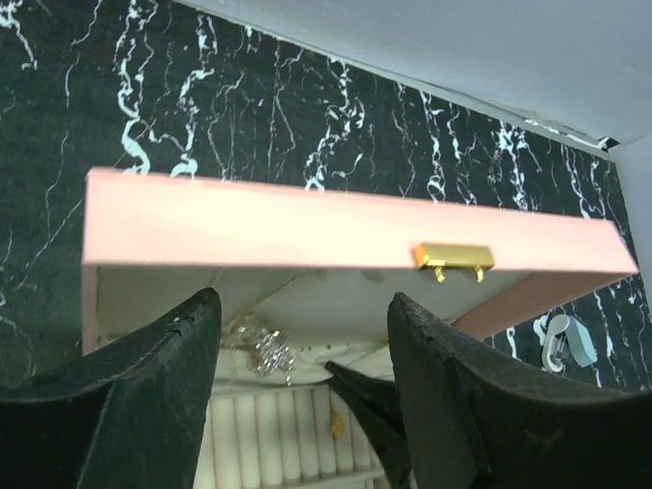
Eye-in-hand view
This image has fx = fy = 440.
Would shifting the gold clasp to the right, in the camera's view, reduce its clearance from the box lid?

no

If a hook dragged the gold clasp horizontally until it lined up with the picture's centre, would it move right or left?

left

